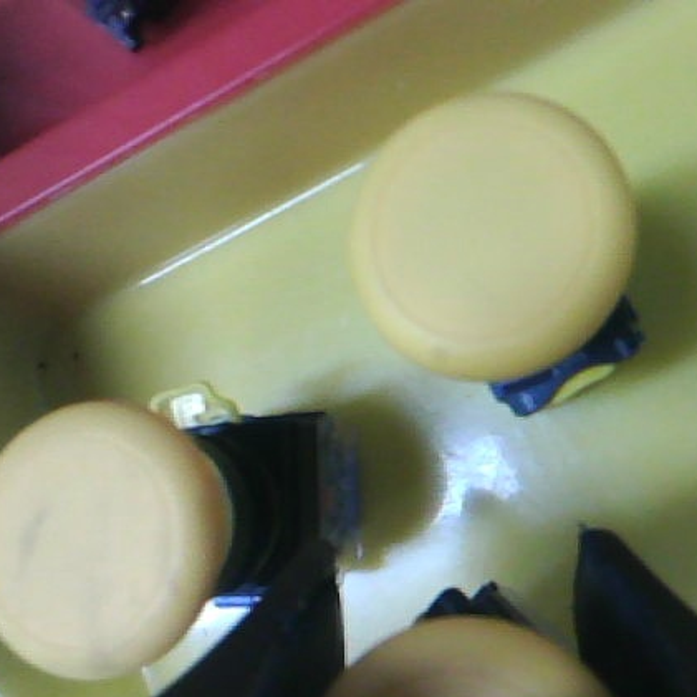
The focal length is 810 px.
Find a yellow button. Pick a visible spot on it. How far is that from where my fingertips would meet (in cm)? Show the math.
Where the fingertips would meet: pixel (472, 602), depth ≈ 11.7 cm
Yellow button: pixel (492, 239), depth ≈ 10.5 cm
Forward = object depth − fingertip depth = 10.5 − 11.7 = -1.2 cm
Right of the fingertips ≈ 0.2 cm
Down from the fingertips ≈ -5.0 cm
Distance = √(forward² + right² + down²) = √((-1.2)² + 0.2² + (-5.0)²) = 5.1 cm
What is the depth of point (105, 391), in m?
0.20
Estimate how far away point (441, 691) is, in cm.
8.4
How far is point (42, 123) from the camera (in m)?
0.21
